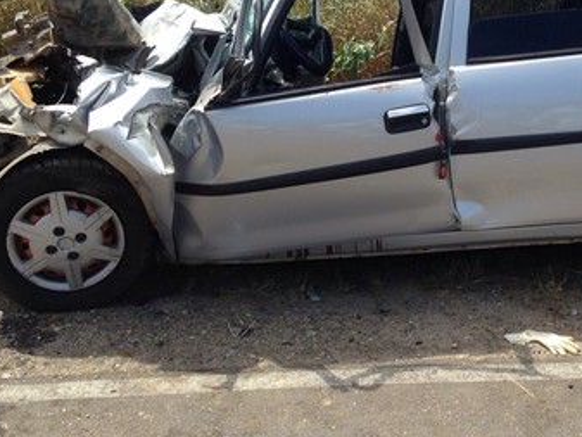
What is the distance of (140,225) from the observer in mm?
4405

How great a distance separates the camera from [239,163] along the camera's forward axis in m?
4.26

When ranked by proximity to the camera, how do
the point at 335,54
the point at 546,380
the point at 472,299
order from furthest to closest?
the point at 335,54 → the point at 472,299 → the point at 546,380

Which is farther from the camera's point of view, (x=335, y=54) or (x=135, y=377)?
(x=335, y=54)

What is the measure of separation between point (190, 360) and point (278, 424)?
2.14ft

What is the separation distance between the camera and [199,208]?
4378mm

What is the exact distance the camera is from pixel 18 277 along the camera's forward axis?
175 inches

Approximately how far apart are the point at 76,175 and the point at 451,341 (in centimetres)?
177

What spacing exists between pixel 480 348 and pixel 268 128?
51.5 inches

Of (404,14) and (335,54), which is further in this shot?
(335,54)

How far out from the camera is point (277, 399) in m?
3.81

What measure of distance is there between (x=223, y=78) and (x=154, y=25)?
4.33 ft

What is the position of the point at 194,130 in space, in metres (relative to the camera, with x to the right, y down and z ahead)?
(-0.42, -0.38, 4.28)

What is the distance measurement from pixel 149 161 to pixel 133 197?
0.25 meters

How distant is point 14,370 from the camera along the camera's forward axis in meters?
4.16

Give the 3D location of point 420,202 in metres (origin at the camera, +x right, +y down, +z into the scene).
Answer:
(0.57, -0.07, 4.27)

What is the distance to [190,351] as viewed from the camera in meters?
4.23

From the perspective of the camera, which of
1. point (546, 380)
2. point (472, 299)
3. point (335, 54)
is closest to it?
point (546, 380)

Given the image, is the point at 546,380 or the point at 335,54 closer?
the point at 546,380

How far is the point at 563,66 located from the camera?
13.5 ft

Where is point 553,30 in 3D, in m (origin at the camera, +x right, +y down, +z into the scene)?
(1.18, -0.84, 4.25)

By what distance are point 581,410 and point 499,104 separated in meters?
1.31

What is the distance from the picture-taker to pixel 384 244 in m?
4.37
